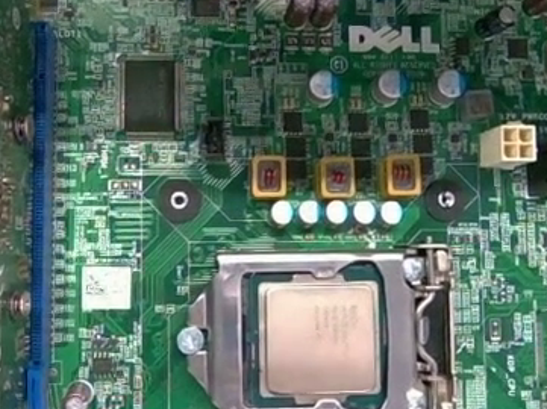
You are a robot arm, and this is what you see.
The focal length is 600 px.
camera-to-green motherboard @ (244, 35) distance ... 17.1 centimetres
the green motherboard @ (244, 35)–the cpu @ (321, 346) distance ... 8.9 centimetres
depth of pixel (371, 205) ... 16.6 centimetres
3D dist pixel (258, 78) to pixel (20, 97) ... 6.5 centimetres
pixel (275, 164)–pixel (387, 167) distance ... 3.1 centimetres
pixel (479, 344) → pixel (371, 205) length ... 5.1 centimetres
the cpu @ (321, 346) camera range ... 16.2 centimetres
